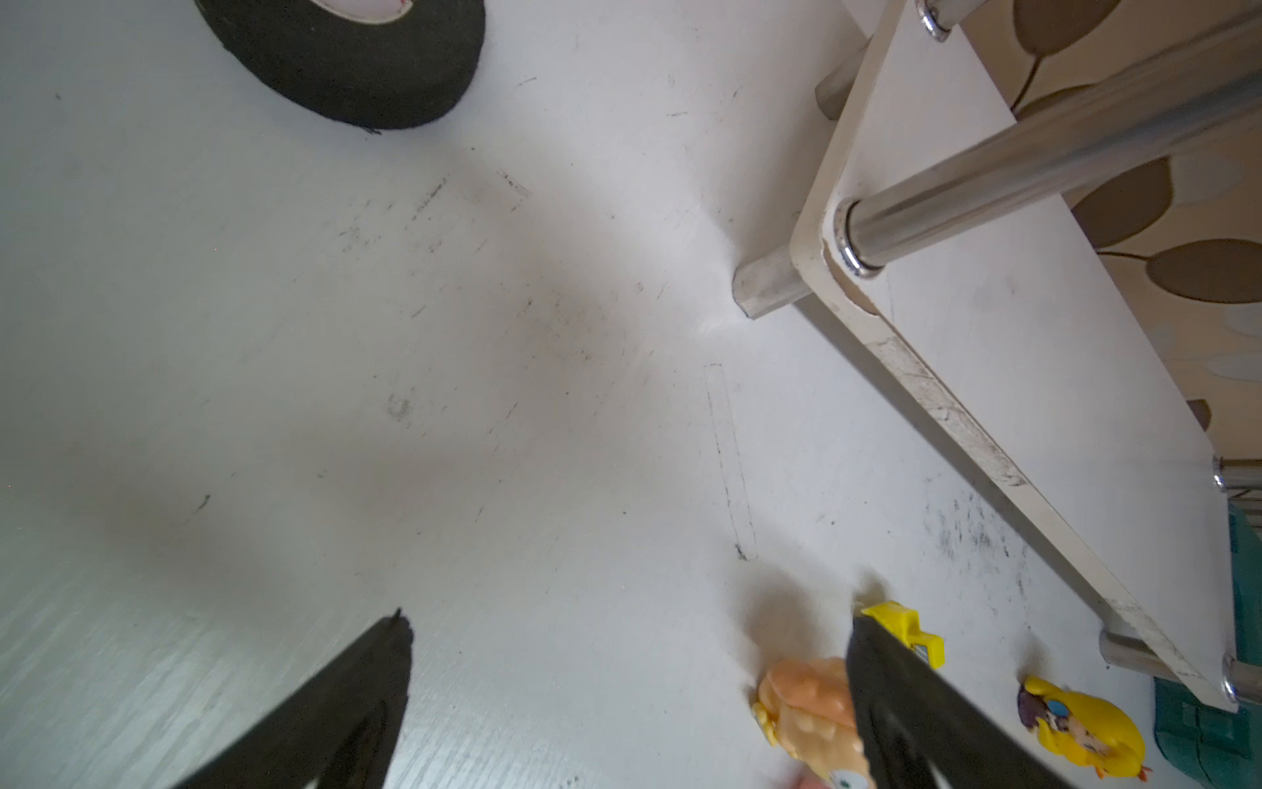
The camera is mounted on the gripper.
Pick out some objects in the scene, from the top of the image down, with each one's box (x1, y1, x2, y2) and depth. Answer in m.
black tape roll: [196, 0, 485, 130], 0.148 m
yellow plastic toy: [861, 601, 945, 670], 0.225 m
orange toy figure: [753, 658, 873, 789], 0.172 m
yellow toy figure: [1017, 676, 1150, 782], 0.292 m

